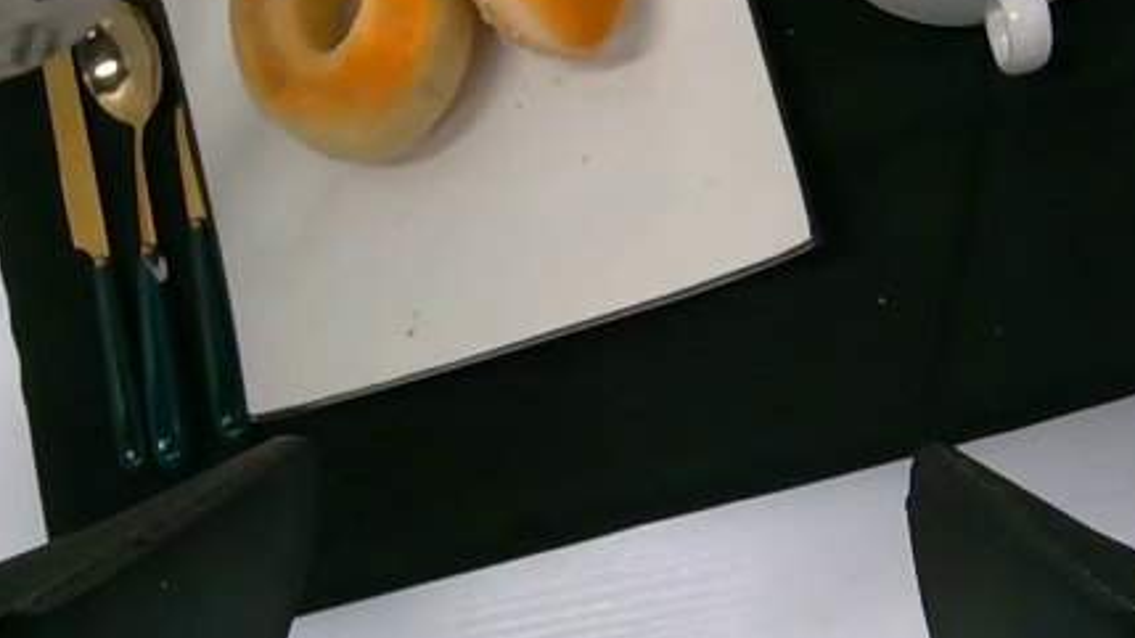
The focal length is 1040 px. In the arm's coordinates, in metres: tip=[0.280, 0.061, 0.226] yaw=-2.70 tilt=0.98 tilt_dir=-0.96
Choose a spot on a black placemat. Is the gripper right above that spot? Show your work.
Black placemat: pixel (1086, 234)
Where the gripper would land: (784, 443)
Offset right in the picture ≈ 0.095 m
Offset up in the picture ≈ 0.066 m
Picture right, in the arm's axes = (cos(yaw), sin(yaw)) = (cos(-2.70), sin(-2.70)) = (-0.904, -0.427)
Picture up, in the arm's axes = (-sin(yaw), cos(yaw)) = (0.427, -0.904)
Move = offset right × picture right + offset up × picture up = 0.095 × (-0.904, -0.427) + 0.066 × (0.427, -0.904) = (-0.058, -0.100) m
New position = tip + move = (0.280, 0.061) + (-0.058, -0.100) = (0.222, -0.039) m
Distance to move = √((-0.058)² + (-0.100)²) = 0.116 m
Lined up (within 0.02 m)? 0.116 ≥ 0.02, so no
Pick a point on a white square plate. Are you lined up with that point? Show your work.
White square plate: pixel (580, 194)
Where the gripper would land: (784, 443)
Offset right in the picture ≈ -0.068 m
Offset up in the picture ≈ 0.085 m
Picture right, in the arm's axes = (cos(yaw), sin(yaw)) = (cos(-2.70), sin(-2.70)) = (-0.904, -0.427)
Picture up, in the arm's axes = (-sin(yaw), cos(yaw)) = (0.427, -0.904)
Move = offset right × picture right + offset up × picture up = -0.068 × (-0.904, -0.427) + 0.085 × (0.427, -0.904) = (0.098, -0.048) m
New position = tip + move = (0.280, 0.061) + (0.098, -0.048) = (0.378, 0.013) m
Distance to move = √(0.098² + (-0.048)²) = 0.109 m
Lined up (within 0.02 m)? 0.109 ≥ 0.02, so no
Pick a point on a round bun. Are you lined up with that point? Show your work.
Round bun: pixel (350, 11)
Where the gripper would land: (784, 443)
Offset right in the picture ≈ -0.146 m
Offset up in the picture ≈ 0.150 m
Picture right, in the arm's axes = (cos(yaw), sin(yaw)) = (cos(-2.70), sin(-2.70)) = (-0.904, -0.427)
Picture up, in the arm's axes = (-sin(yaw), cos(yaw)) = (0.427, -0.904)
Move = offset right × picture right + offset up × picture up = -0.146 × (-0.904, -0.427) + 0.150 × (0.427, -0.904) = (0.196, -0.073) m
New position = tip + move = (0.280, 0.061) + (0.196, -0.073) = (0.476, -0.012) m
Distance to move = √(0.196² + (-0.073)²) = 0.209 m
Lined up (within 0.02 m)? 0.209 ≥ 0.02, so no
